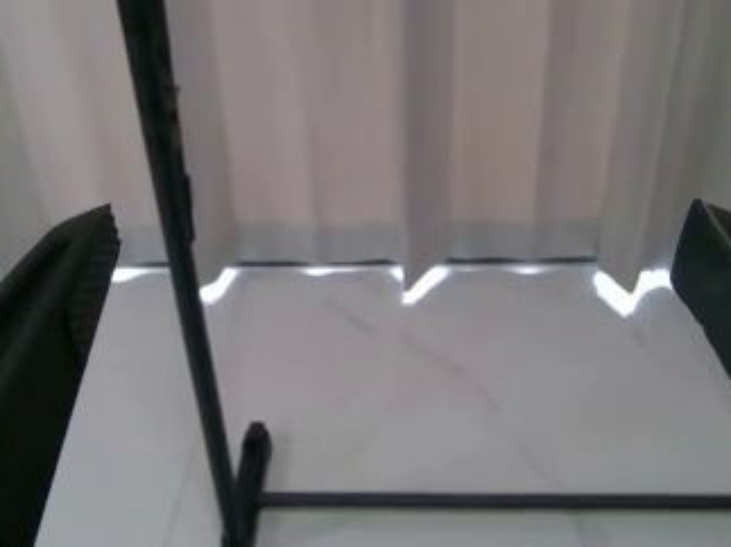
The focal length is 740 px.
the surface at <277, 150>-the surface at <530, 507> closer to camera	the surface at <530, 507>
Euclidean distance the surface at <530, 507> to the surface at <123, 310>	792 mm
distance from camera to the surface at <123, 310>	1339 mm
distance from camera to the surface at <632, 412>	1116 mm
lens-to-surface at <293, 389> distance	1172 mm
